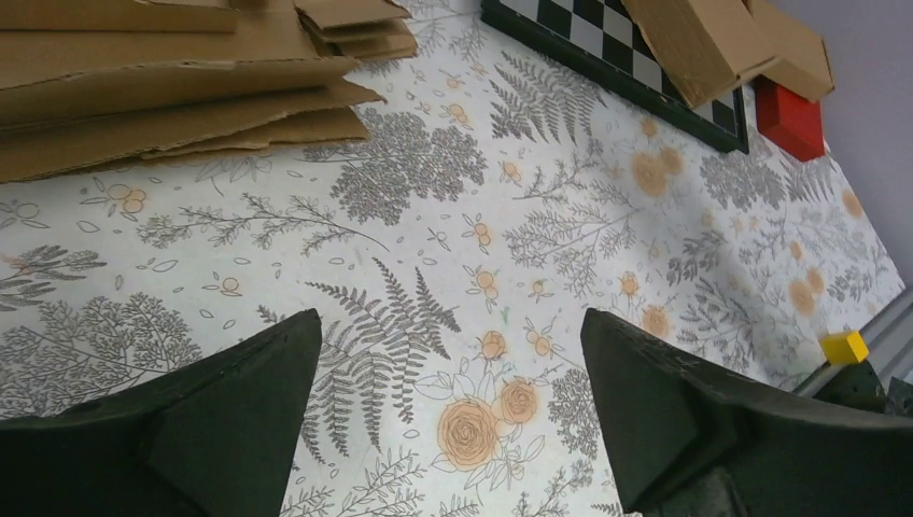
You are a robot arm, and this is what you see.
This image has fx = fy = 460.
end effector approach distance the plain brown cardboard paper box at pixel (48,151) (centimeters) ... 7.5
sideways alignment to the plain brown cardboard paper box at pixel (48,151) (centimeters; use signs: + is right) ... -16.7
